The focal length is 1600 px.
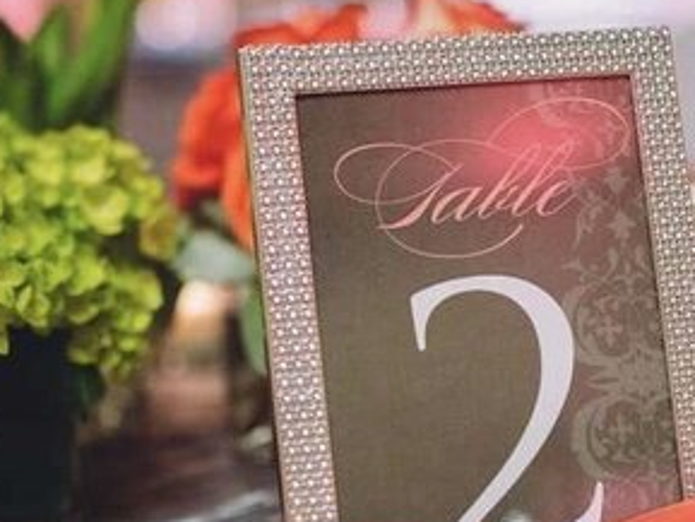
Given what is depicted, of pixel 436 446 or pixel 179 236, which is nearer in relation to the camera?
pixel 436 446

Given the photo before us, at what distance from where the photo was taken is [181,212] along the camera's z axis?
1060 mm

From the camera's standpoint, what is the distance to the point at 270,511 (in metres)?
1.03

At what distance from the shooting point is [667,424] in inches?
31.3

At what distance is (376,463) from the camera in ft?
2.52

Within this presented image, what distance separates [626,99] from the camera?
0.81 metres

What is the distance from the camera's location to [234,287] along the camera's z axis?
109 centimetres

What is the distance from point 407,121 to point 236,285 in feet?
0.96

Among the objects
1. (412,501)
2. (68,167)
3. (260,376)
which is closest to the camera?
(412,501)

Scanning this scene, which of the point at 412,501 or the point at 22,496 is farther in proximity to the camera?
the point at 22,496

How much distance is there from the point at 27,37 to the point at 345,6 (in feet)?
0.89

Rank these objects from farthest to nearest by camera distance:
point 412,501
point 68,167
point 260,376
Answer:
point 260,376 → point 68,167 → point 412,501

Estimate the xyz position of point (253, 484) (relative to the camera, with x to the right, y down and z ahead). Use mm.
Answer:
(-64, 151, 1090)

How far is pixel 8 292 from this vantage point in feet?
2.82

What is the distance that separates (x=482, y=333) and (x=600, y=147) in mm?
113

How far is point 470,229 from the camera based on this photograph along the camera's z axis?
2.62 feet

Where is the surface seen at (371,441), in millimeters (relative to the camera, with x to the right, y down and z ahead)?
(12, 86, 770)

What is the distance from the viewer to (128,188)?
38.0 inches

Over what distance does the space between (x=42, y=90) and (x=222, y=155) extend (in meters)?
0.14

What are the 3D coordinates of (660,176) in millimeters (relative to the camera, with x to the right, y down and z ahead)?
(158, -43, 805)

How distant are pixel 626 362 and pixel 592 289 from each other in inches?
1.5

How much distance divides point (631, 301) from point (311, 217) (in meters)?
0.17
